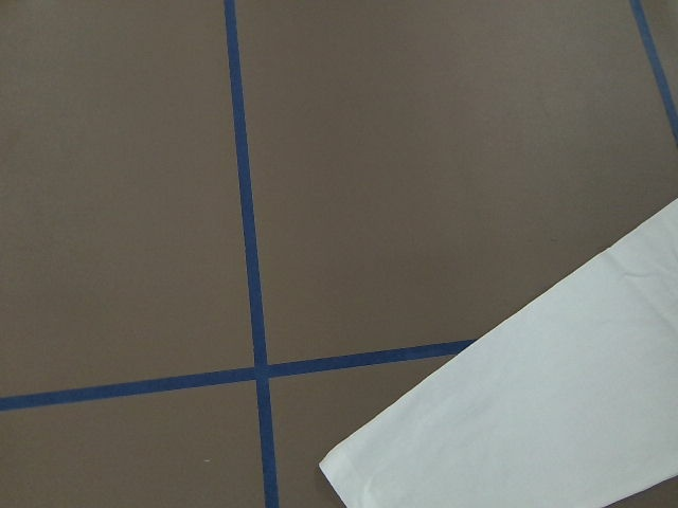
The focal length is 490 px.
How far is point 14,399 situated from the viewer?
37.7 centimetres

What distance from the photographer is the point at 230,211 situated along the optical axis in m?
0.419

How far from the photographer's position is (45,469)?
14.43 inches

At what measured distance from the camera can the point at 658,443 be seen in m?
0.390

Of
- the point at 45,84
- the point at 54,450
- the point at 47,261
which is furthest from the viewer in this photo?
the point at 45,84

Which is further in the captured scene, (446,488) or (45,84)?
(45,84)

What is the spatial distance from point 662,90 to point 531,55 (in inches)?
5.08

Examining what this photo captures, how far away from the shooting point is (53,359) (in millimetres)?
385

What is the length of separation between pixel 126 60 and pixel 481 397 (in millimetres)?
425

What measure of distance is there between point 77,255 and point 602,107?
483mm

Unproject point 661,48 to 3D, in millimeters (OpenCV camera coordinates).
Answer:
(314, -204, 477)

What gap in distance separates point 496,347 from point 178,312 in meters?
0.260

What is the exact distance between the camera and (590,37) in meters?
0.476

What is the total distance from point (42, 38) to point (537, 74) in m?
0.458

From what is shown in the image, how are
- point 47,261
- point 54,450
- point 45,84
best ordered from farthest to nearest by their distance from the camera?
1. point 45,84
2. point 47,261
3. point 54,450

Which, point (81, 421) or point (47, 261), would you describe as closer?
point (81, 421)

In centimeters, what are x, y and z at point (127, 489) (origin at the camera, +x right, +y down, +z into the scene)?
(-15.8, 17.4, 36.7)

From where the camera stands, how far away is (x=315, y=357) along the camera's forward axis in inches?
15.56

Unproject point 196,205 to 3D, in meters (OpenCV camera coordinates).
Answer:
(-0.121, -0.043, 0.418)

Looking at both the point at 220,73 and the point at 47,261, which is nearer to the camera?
the point at 47,261

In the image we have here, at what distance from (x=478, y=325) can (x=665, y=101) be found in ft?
0.941

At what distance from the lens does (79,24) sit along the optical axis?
0.453 metres

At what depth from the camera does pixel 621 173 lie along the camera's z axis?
44.4cm
